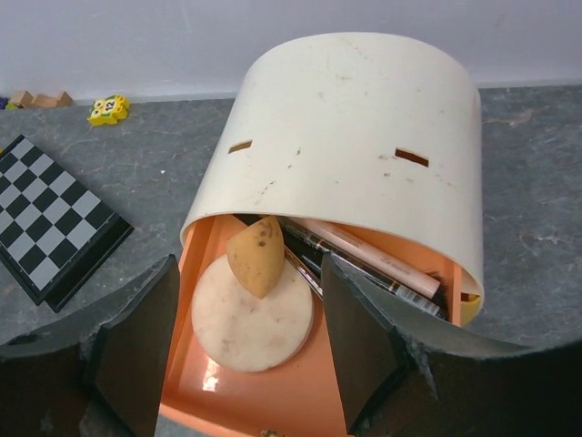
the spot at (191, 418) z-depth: 20.1 cm
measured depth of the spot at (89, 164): 64.0 cm
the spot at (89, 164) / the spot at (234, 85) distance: 28.1 cm
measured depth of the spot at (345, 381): 11.5 cm
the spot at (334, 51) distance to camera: 29.2 cm
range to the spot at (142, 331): 9.5 cm
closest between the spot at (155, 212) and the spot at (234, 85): the spot at (155, 212)
